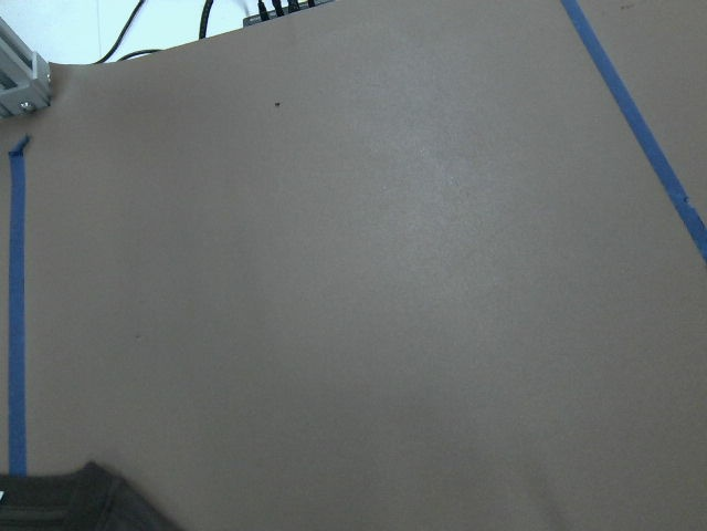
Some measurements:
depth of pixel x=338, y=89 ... 13.9 inches
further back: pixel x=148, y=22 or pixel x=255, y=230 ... pixel x=148, y=22
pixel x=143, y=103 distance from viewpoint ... 14.4 inches
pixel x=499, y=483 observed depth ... 9.9 inches
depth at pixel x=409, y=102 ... 13.5 inches
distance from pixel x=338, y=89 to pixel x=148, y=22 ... 12.4 inches
